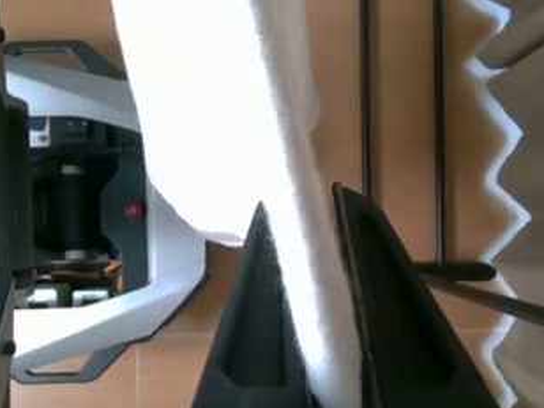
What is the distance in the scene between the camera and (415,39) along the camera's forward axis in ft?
4.071

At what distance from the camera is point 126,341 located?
100.2 cm

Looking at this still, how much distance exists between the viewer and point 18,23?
1.148 m

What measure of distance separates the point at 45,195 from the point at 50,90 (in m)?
0.179

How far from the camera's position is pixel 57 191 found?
38.35 inches

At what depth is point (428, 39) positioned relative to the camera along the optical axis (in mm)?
1241

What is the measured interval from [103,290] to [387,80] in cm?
73.1

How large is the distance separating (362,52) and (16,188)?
0.930 meters

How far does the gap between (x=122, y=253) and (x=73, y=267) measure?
107 mm

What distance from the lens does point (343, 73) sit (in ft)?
4.054

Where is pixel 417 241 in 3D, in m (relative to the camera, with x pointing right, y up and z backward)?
(0.320, -0.083, -1.241)

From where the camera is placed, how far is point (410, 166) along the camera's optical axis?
1.241 m

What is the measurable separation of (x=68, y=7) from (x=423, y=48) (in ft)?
2.429

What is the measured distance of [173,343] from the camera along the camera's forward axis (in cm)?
125.4

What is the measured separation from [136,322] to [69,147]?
0.320 metres

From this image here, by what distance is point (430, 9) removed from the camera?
4.069 feet

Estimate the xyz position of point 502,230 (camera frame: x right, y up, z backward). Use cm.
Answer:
(50.8, -6.0, -124.4)

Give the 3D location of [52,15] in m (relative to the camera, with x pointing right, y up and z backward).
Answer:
(-0.438, 0.375, -1.148)
